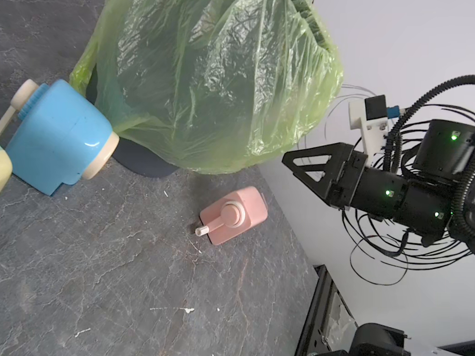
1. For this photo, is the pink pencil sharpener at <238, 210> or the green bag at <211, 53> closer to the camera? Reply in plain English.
In the depth comparison of the pink pencil sharpener at <238, 210> and the green bag at <211, 53>, the closer one is the green bag.
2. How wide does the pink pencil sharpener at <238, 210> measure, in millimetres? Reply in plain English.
Width-wise, the pink pencil sharpener at <238, 210> comes in at 52 mm.
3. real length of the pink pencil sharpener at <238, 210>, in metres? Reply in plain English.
The real-world length of the pink pencil sharpener at <238, 210> comes to approximately 0.109 m.
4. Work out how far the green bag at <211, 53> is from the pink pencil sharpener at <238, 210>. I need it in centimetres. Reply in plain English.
The real-world distance between the green bag at <211, 53> and the pink pencil sharpener at <238, 210> is approximately 22.0 cm.
